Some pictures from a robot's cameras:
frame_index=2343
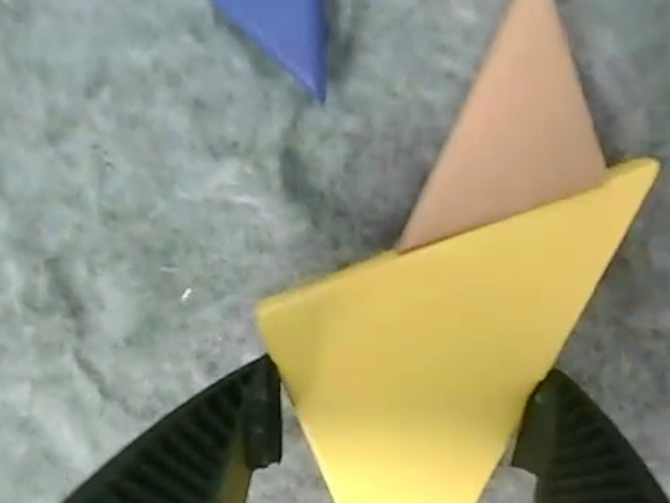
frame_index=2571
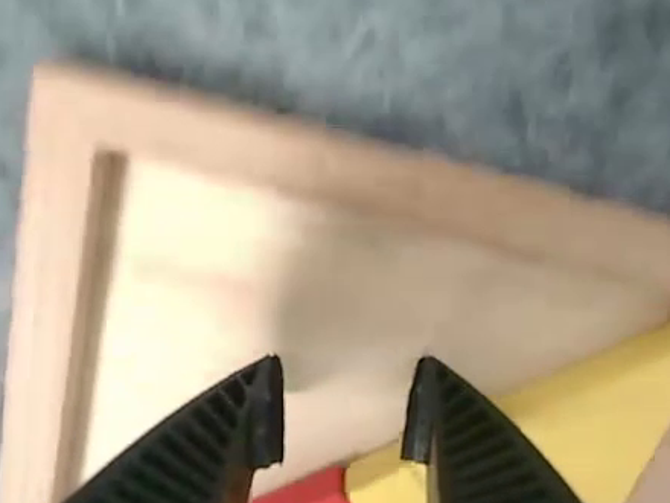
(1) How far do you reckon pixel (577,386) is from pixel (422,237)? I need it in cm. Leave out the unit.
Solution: 3.8
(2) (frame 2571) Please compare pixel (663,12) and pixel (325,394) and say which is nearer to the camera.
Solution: pixel (663,12)
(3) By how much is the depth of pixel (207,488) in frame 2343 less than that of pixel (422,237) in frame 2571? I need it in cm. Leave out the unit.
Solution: 2.3
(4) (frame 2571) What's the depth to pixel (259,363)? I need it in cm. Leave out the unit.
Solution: 11.7
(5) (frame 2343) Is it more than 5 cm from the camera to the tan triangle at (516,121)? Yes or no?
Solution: Yes
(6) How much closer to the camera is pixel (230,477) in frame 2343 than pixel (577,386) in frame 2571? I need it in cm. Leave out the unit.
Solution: 2.0
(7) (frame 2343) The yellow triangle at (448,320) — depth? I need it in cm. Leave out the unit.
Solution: 11.2
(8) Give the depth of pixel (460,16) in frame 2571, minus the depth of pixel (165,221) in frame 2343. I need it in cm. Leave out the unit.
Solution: -2.1
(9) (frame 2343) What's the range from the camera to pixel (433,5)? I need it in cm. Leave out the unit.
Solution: 11.2
